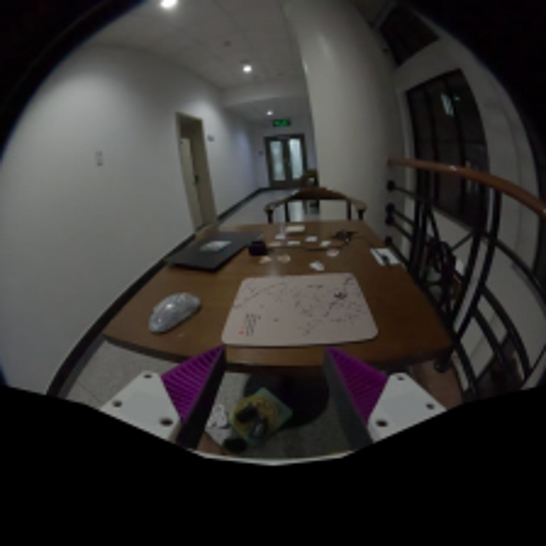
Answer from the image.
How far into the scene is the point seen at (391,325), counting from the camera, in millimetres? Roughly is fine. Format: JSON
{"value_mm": 323}
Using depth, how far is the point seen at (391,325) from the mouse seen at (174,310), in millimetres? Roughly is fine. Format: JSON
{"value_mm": 407}
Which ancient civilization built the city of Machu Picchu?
Machu Picchu was built by the Inca civilization.
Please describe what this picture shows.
A gripper faces a wooden table holding a computer mouse, a pale mat, a dark laptop-like object and various small items, with a white-walled corridor beyond.
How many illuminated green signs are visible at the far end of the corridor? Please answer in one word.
One
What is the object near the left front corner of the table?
A computer mouse
